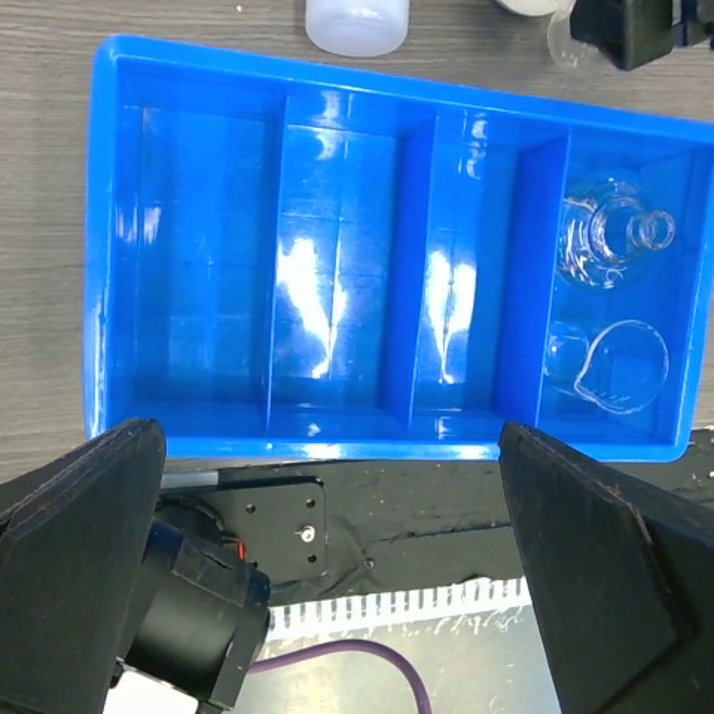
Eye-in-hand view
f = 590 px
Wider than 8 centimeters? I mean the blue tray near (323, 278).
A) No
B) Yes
B)
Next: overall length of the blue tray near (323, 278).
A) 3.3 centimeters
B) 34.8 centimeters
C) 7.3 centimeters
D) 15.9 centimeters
B)
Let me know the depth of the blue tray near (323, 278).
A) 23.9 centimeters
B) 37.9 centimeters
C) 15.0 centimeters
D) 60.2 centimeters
B)
